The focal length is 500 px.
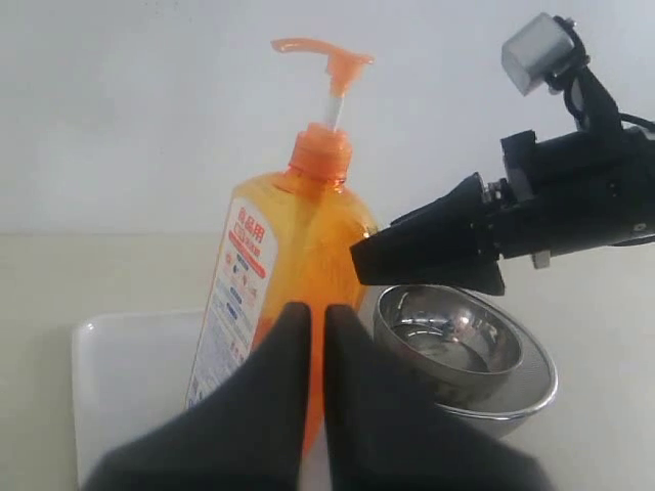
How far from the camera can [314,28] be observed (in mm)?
603

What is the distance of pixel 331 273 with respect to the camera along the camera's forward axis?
11.55 inches

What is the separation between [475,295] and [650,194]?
30.4 centimetres

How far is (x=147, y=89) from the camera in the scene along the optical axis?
22.47 inches

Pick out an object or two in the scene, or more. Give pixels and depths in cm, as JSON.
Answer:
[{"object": "bottle", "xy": [297, 235], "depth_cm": 27.8}]

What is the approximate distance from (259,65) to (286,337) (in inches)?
21.72

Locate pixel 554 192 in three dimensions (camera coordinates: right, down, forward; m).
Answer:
(0.116, -0.015, 0.256)

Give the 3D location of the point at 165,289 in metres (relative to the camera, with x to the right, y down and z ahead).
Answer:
(-0.175, 0.074, 0.555)

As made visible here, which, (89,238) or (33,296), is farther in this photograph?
(89,238)

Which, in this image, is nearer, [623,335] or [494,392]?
[494,392]

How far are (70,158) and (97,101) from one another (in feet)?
0.24

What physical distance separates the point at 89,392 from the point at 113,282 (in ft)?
0.56

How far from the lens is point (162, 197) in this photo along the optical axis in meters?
0.64

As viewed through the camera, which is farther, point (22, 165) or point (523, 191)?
point (22, 165)

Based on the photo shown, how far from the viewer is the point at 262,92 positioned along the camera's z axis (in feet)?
2.04

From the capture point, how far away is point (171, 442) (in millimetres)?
59

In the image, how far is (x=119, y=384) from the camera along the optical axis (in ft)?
1.36

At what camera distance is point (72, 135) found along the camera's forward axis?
0.57 m
